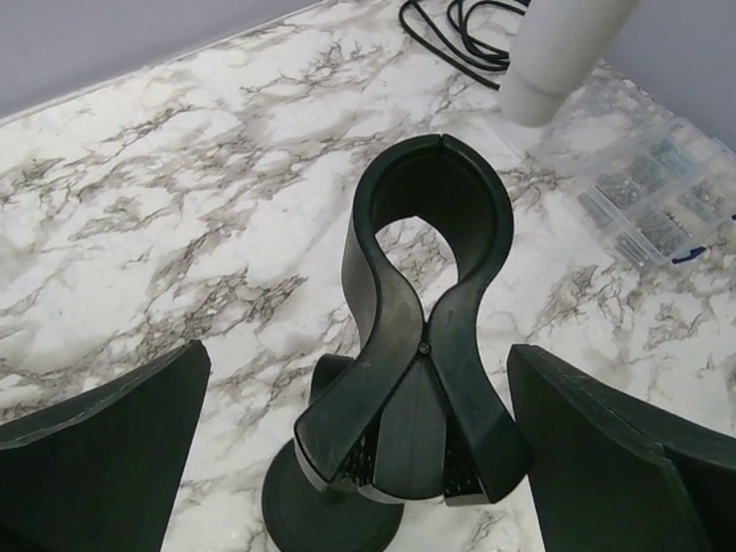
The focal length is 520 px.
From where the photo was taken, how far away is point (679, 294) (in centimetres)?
54.2

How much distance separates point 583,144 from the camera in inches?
25.08

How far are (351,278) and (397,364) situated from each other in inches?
1.46

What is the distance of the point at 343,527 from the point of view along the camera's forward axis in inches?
14.99

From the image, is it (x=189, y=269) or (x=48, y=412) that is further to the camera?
(x=189, y=269)

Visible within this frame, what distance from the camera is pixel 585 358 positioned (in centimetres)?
49.0

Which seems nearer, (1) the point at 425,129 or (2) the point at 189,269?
(2) the point at 189,269

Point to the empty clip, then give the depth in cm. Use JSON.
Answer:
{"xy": [426, 274], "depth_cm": 51.5}

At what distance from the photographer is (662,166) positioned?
637mm

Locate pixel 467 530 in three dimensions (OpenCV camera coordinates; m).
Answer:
(0.079, 0.201, 0.400)

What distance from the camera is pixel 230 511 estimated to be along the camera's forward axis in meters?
0.39

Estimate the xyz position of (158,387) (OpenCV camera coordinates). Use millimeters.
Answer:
(-47, 25, 116)

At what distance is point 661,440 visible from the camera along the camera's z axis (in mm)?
78

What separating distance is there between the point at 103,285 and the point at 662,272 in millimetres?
565

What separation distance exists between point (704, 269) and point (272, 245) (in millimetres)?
473

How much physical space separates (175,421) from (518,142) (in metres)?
0.58

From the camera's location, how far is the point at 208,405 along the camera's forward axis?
0.42 meters

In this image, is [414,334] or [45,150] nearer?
[414,334]
